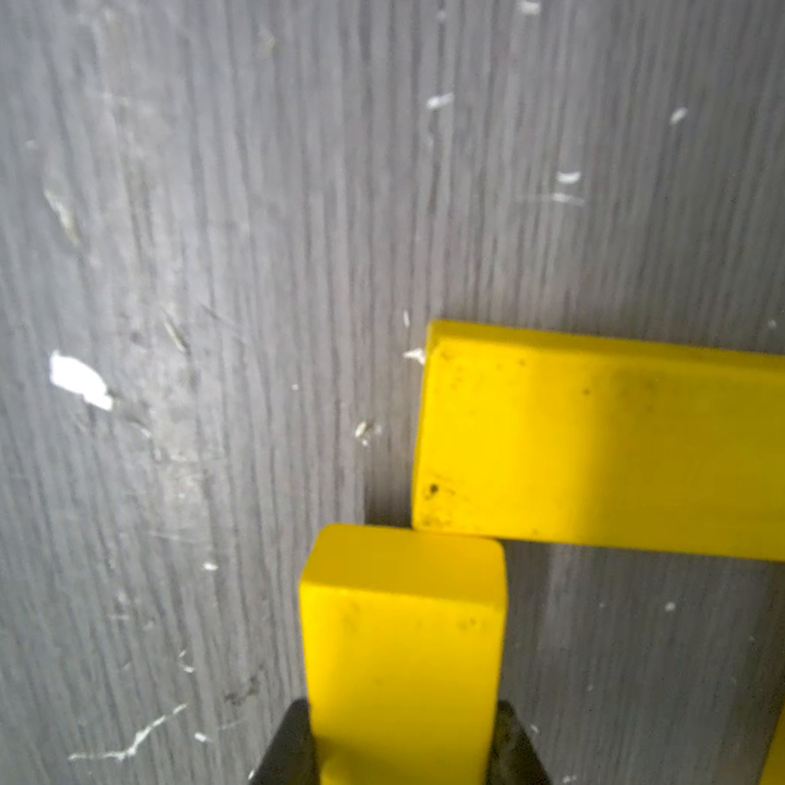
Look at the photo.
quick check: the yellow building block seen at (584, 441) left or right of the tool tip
Right.

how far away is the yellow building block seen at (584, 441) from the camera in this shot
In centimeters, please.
~7.4 cm.

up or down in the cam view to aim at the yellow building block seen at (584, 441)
Up.

